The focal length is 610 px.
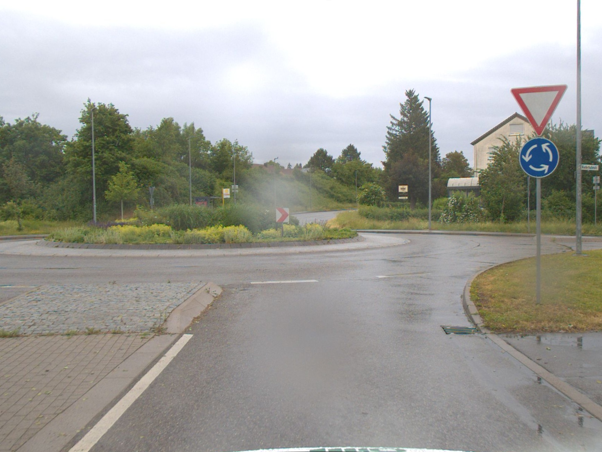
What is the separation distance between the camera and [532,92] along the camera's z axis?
30.4ft

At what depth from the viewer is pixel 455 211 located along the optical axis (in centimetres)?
4126

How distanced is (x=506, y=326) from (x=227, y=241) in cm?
1432

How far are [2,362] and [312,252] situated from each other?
13231 millimetres

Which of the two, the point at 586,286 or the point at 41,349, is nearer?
the point at 41,349

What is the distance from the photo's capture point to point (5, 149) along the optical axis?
6337 cm

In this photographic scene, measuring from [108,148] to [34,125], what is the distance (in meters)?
14.4

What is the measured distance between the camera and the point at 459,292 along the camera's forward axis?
11.4 meters

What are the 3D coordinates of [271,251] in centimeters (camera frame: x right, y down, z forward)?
(-93, 75, 1942)

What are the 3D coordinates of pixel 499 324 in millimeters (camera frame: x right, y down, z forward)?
(2729, 1288, 8256)

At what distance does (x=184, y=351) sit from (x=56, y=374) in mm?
1434

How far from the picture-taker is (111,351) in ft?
22.4

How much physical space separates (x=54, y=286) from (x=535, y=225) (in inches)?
1226

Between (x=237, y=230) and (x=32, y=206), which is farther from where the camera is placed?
(x=32, y=206)

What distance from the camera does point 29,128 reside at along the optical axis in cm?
6365

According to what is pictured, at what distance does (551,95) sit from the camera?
30.1 feet

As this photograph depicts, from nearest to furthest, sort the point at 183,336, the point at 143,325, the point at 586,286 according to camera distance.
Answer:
the point at 183,336
the point at 143,325
the point at 586,286

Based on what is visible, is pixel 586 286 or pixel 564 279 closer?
pixel 586 286

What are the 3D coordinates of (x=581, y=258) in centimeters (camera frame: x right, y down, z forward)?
(742, 84, 1581)

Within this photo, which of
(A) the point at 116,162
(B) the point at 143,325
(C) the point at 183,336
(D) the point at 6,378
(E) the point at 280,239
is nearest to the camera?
(D) the point at 6,378

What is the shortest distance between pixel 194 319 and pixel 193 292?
1.98 meters

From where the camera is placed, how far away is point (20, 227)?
4321cm

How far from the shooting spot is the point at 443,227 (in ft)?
127
